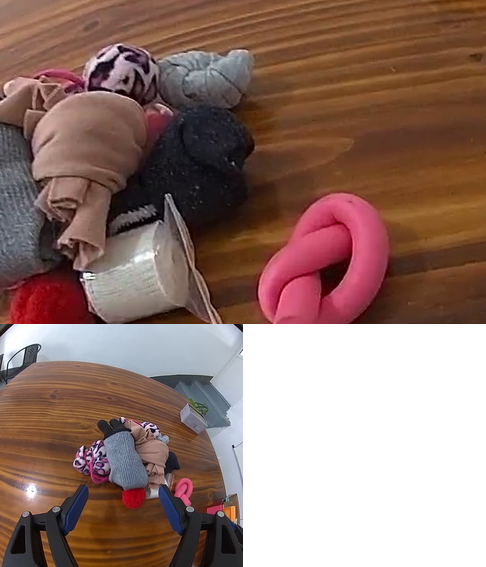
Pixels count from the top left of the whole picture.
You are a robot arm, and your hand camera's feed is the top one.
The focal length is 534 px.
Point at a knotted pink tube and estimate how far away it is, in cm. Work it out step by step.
Location: (324, 268)
Opposite edges: (284, 247), (367, 308)
Apparent size = sqrt((367 - 284)^2 + (308 - 247)^2) = 103 px
Real size: about 4.1 cm
Depth = focal length * real size / apparent size = 534 * 4.1 / 103 = 21.3 cm
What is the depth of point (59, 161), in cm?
21.0
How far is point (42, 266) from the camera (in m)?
0.212
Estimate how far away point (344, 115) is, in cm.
28.4
